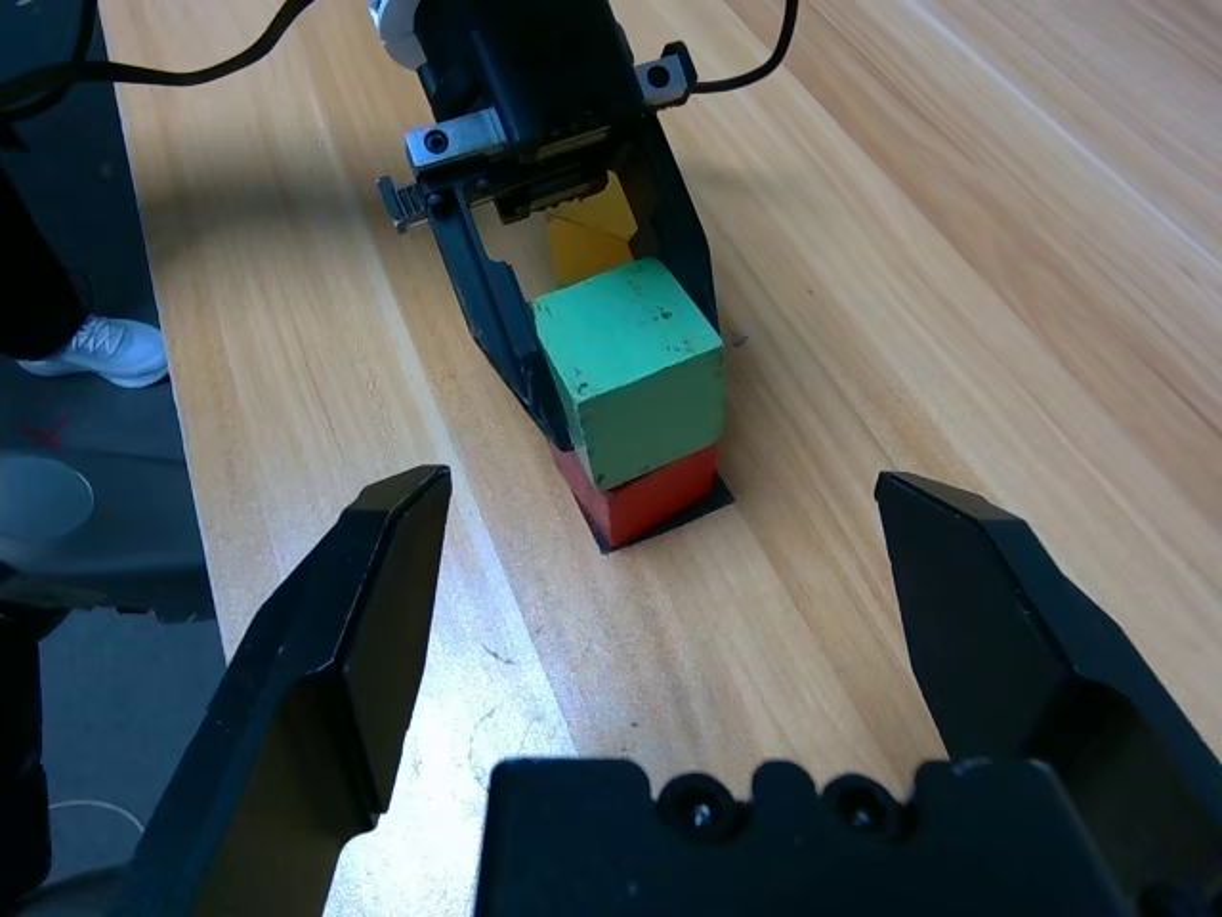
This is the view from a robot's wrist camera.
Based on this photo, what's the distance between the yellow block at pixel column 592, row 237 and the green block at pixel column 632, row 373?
104 mm
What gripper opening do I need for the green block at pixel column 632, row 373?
43 mm
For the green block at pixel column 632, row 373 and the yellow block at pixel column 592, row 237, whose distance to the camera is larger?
the yellow block
